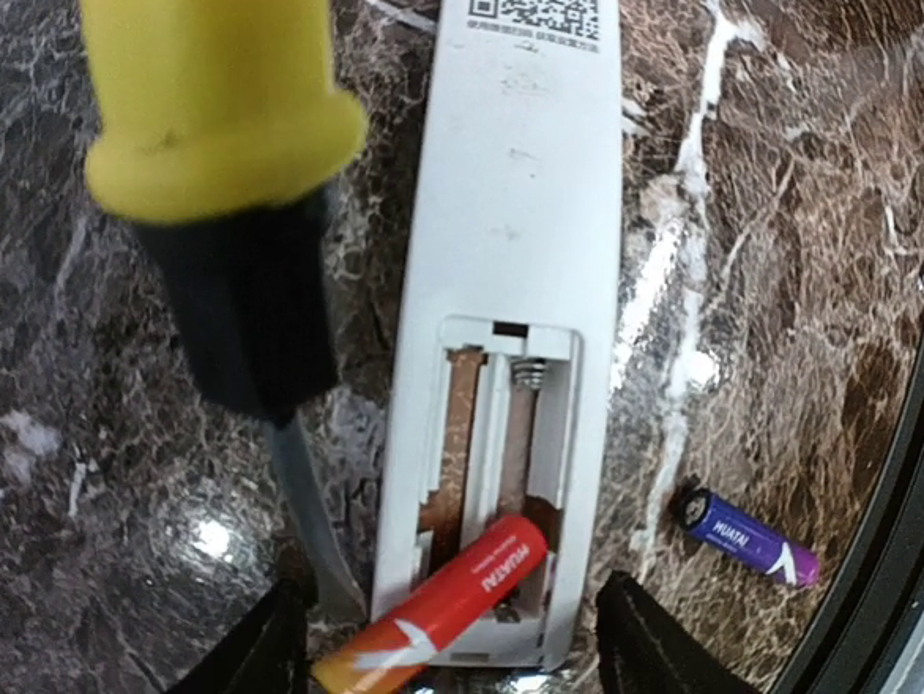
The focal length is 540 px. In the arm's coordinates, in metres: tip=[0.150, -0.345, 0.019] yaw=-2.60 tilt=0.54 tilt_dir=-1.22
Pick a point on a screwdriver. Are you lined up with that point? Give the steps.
Screwdriver: pixel (210, 79)
Spot straight below the gripper: (453, 604)
Offset right in the image ≈ -0.022 m
Offset up in the image ≈ 0.060 m
Image right, in the arm's axes = (cos(yaw), sin(yaw)) = (cos(-2.60), sin(-2.60)) = (-0.857, -0.516)
Image up, in the arm's axes = (-sin(yaw), cos(yaw)) = (0.516, -0.857)
Move = offset right · image right + offset up · image up = -0.022 · (-0.857, -0.516) + 0.060 · (0.516, -0.857) = (0.050, -0.040) m
Target = tip + move = (0.150, -0.345) + (0.050, -0.040) = (0.200, -0.385) m
Distance to move = √(0.050² + (-0.040)²) = 0.064 m
Lined up (within 0.02 m)? 0.064 ≥ 0.02, so no
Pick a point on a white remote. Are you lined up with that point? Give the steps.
White remote: pixel (514, 237)
Spot straight below the gripper: (453, 604)
Offset right in the image ≈ 0.009 m
Offset up in the image ≈ 0.066 m
Image right, in the arm's axes = (cos(yaw), sin(yaw)) = (cos(-2.60), sin(-2.60)) = (-0.857, -0.516)
Image up, in the arm's axes = (-sin(yaw), cos(yaw)) = (0.516, -0.857)
Move = offset right · image right + offset up · image up = 0.009 · (-0.857, -0.516) + 0.066 · (0.516, -0.857) = (0.026, -0.061) m
Target = tip + move = (0.150, -0.345) + (0.026, -0.061) = (0.176, -0.406) m
Distance to move = √(0.026² + (-0.061)²) = 0.066 m
Lined up (within 0.02 m)? 0.066 ≥ 0.02, so no
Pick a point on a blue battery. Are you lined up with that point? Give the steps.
Blue battery: pixel (746, 537)
Spot straight below the gripper: (453, 604)
Offset right in the image ≈ 0.063 m
Offset up in the image ≈ 0.006 m
Image right, in the arm's axes = (cos(yaw), sin(yaw)) = (cos(-2.60), sin(-2.60)) = (-0.857, -0.516)
Image up, in the arm's axes = (-sin(yaw), cos(yaw)) = (0.516, -0.857)
Move = offset right · image right + offset up · image up = 0.063 · (-0.857, -0.516) + 0.006 · (0.516, -0.857) = (-0.051, -0.038) m
Target = tip + move = (0.150, -0.345) + (-0.051, -0.038) = (0.099, -0.383) m
Distance to move = √((-0.051)² + (-0.038)²) = 0.064 m
Lined up (within 0.02 m)? 0.064 ≥ 0.02, so no
